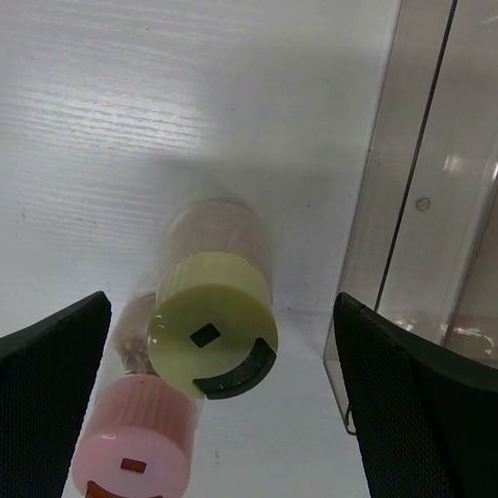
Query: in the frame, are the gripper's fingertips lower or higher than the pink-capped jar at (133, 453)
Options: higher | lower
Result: higher
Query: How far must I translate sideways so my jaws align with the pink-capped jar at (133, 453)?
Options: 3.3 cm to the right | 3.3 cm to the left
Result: 3.3 cm to the left
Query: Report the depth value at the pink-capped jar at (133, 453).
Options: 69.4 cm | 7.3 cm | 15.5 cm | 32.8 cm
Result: 15.5 cm
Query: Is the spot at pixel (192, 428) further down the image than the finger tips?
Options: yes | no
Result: yes
